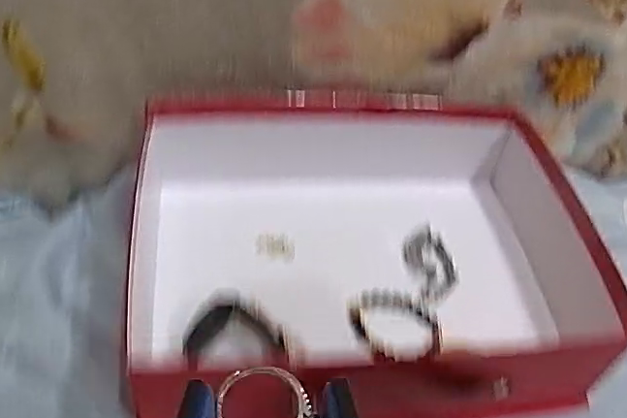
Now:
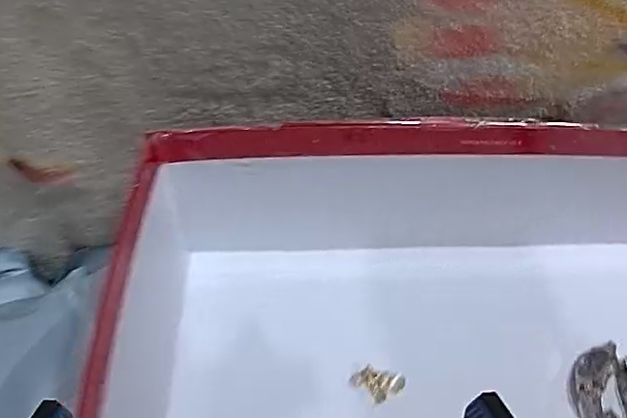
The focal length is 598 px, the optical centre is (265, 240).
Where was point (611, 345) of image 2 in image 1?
[428, 229]
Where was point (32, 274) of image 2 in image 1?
[39, 205]
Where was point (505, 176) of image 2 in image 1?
[356, 133]
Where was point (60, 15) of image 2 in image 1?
[102, 28]
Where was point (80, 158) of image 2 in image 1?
[95, 121]
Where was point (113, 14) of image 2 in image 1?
[134, 30]
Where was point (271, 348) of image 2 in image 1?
[216, 235]
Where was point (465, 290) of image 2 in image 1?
[335, 205]
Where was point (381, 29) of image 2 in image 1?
[284, 46]
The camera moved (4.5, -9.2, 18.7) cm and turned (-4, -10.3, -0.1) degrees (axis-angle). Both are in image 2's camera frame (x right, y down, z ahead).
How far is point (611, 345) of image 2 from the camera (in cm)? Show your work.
Match in image 1: (428, 229)
Lens distortion: too large to triangulate
Estimated depth ≈ 27.5 cm
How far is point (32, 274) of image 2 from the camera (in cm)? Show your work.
Match in image 1: (39, 205)
Lens distortion: too large to triangulate
Estimated depth ≈ 38.4 cm
